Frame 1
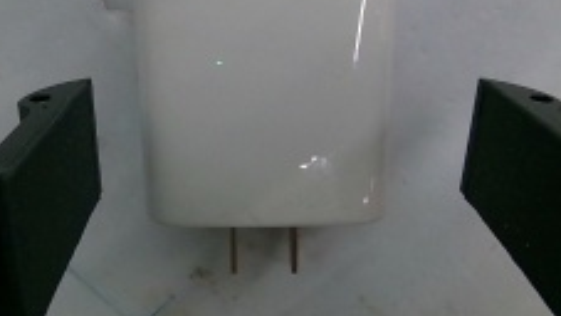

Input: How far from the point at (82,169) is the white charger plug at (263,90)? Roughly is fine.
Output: about 35 mm
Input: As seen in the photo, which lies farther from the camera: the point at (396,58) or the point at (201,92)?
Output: the point at (396,58)
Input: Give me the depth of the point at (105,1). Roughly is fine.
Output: about 113 mm
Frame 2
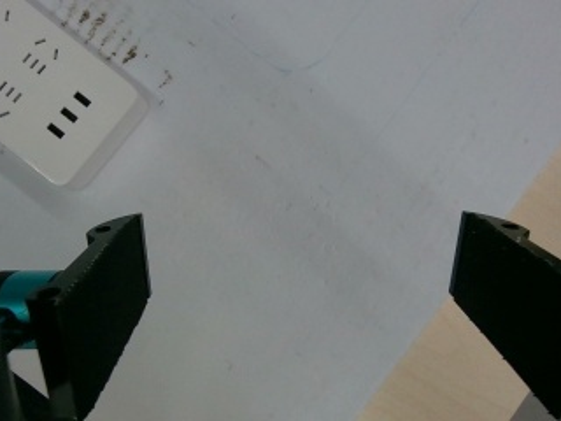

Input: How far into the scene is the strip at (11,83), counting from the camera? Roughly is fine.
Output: about 246 mm
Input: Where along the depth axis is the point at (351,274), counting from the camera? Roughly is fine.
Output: about 296 mm
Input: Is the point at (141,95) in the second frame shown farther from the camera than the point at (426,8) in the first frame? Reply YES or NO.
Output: YES
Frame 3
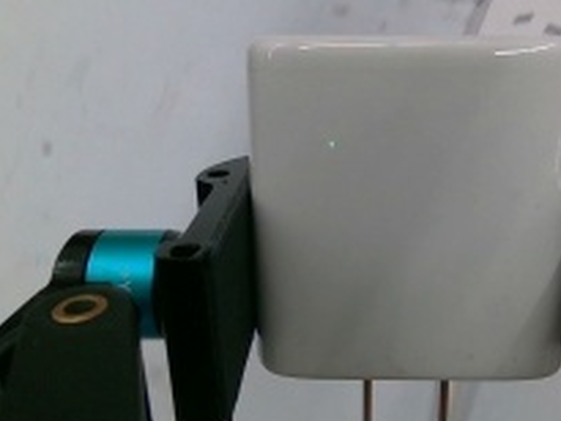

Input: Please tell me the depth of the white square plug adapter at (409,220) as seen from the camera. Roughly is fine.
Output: about 86 mm
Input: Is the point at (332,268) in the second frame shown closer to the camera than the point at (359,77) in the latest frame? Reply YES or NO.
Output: NO
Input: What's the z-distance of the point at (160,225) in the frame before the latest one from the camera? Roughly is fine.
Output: about 282 mm
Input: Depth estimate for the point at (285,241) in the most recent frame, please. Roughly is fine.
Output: about 91 mm
